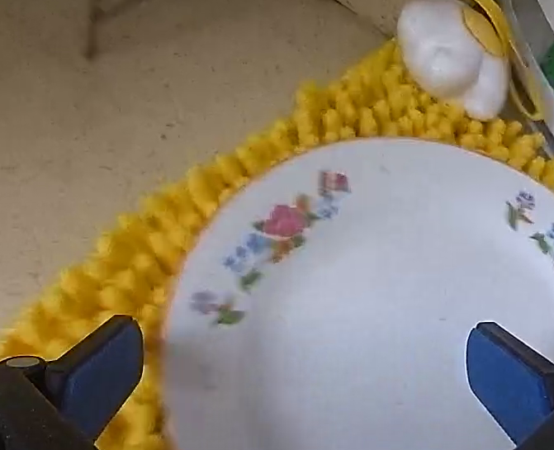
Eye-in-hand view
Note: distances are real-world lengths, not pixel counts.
The distance of the point at (59, 84) from the point at (51, 186) is about 4.8 cm.
The distance of the point at (433, 20) from the point at (353, 30) is about 6.8 cm.
The distance of the point at (133, 196) from the point at (479, 12) is about 17.3 cm.
Of the point at (222, 241) and the point at (59, 84), the lower depth value goes to the point at (222, 241).
The point at (479, 12) appears at a camera distance of 25.8 cm.
